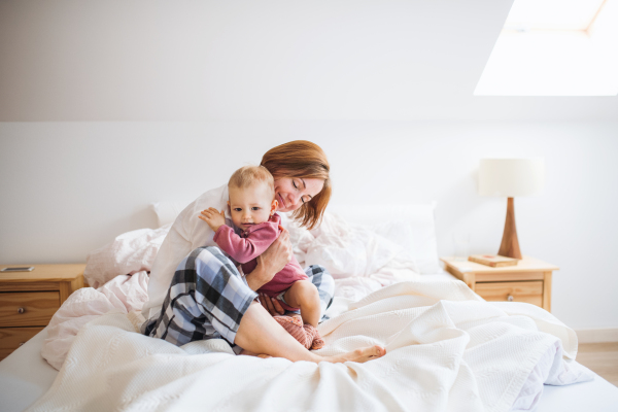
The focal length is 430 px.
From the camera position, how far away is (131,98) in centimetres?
250

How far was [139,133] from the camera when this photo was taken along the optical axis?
2588 mm

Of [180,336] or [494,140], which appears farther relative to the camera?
[494,140]

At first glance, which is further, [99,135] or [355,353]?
[99,135]

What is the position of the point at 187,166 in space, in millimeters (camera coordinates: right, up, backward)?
(-740, 242, -2623)

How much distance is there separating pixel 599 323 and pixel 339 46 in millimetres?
2489

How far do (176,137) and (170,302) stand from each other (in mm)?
1723

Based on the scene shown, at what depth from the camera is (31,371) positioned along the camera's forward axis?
1.17 m

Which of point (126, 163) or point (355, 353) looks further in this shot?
point (126, 163)

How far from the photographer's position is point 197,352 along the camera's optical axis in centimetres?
107

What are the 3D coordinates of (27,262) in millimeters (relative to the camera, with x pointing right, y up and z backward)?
(-1704, -339, -2596)

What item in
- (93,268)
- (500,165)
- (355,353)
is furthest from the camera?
(500,165)

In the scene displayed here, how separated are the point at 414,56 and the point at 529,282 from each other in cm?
143

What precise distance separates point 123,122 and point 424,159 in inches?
73.9

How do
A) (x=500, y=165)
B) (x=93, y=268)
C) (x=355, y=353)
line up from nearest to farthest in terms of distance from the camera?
(x=355, y=353) → (x=93, y=268) → (x=500, y=165)

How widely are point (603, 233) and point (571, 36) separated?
1296 millimetres

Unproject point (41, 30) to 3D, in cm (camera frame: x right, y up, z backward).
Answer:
(-139, 91, -223)

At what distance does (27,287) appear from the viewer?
2191 millimetres

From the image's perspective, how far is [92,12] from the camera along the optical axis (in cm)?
217

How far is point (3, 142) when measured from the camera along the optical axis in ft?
8.32

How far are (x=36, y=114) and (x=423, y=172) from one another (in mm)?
2366

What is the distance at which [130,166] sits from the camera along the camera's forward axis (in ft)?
8.50

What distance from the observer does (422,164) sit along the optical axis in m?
2.74
